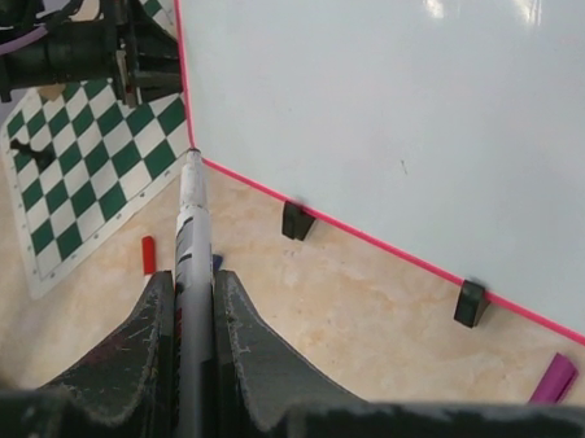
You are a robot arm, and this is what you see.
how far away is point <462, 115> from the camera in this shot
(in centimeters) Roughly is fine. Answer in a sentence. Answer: From the lens, point <462, 115> is about 33 centimeters away.
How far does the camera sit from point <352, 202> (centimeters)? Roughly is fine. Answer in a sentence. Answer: The camera depth at point <352, 202> is 42 centimeters.
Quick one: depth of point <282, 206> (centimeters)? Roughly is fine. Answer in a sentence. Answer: From the lens, point <282, 206> is about 50 centimeters away.
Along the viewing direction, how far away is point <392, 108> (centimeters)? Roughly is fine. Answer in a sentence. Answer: Looking through the camera, point <392, 108> is about 36 centimeters away.
